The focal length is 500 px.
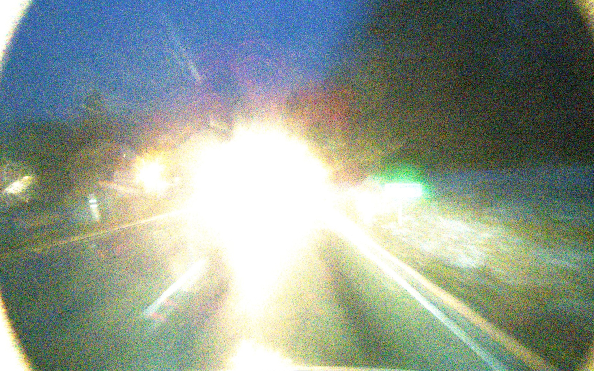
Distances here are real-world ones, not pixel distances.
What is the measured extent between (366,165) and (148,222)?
849cm

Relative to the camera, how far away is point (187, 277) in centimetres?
799

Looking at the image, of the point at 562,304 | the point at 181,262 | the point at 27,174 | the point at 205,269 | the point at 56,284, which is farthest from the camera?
the point at 27,174

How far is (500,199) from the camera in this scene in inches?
434

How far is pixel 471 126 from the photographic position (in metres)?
18.2

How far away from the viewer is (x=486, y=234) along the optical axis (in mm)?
9825

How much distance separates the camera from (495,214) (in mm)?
10376

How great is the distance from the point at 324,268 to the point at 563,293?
3.78 meters

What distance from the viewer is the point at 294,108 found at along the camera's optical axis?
65.8 metres

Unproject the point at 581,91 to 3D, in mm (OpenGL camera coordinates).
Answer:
(6575, 2029, -11752)

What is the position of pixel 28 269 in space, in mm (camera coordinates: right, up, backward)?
(-4565, -1389, -8350)

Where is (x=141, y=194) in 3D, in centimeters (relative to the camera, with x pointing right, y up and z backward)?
(-2196, -159, -6859)

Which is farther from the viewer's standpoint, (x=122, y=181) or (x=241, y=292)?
(x=122, y=181)

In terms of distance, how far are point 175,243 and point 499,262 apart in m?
7.44

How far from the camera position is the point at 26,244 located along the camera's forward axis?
10.8m

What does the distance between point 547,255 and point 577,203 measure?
53.3 inches

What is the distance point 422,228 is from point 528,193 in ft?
17.8

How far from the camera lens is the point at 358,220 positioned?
17.9m

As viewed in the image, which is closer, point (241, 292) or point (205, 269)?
point (241, 292)

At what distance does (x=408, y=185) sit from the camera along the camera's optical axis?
1551 cm

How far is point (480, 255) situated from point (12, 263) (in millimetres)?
8595

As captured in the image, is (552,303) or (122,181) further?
(122,181)

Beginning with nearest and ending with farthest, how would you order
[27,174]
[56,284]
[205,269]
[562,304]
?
[562,304] < [56,284] < [205,269] < [27,174]
